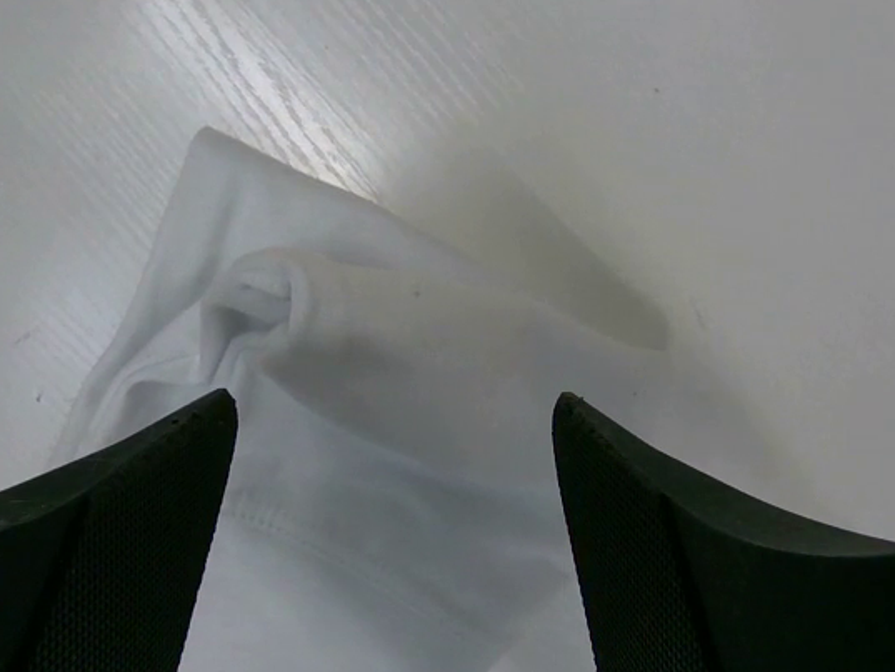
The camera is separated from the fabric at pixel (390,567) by 20.7 cm.
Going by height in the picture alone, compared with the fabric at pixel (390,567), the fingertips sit higher.
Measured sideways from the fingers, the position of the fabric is 0.3 cm left.
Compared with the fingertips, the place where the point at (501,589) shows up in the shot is lower.
